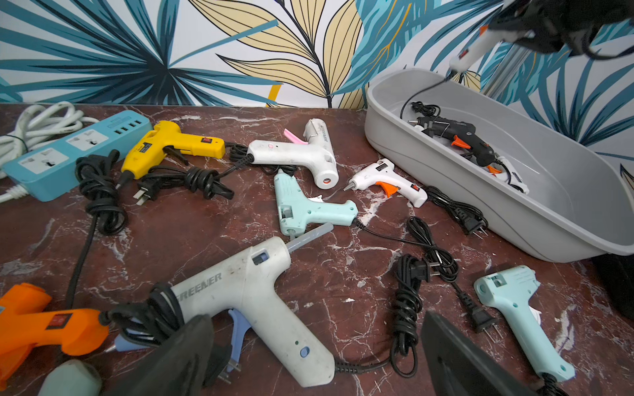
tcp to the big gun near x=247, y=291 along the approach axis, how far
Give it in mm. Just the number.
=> 95
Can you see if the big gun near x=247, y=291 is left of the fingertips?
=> yep
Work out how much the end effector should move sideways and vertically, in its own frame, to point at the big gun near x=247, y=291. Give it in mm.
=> left 68, down 90
